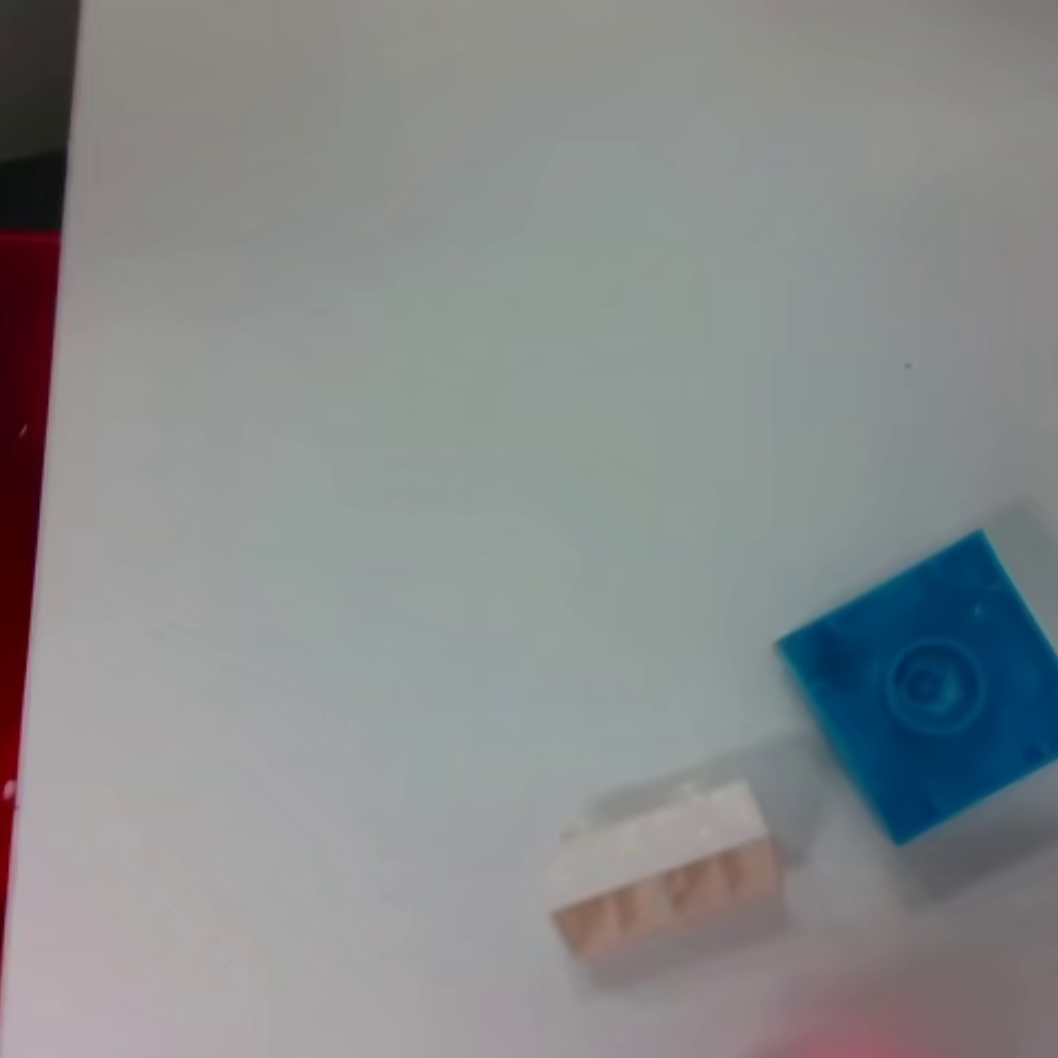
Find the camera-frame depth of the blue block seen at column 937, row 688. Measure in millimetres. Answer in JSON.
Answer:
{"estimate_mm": 182}
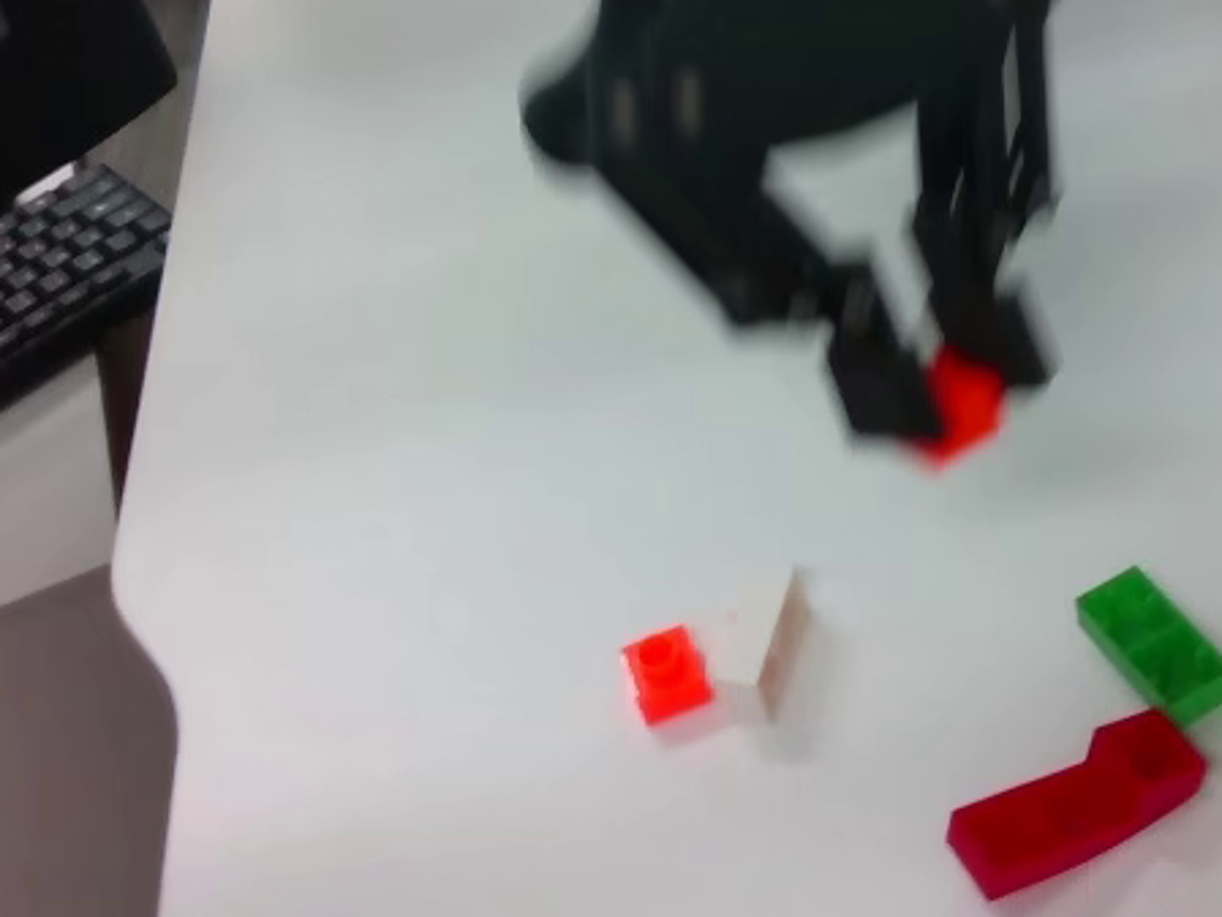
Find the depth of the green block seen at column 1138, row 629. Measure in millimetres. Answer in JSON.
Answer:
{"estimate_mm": 331}
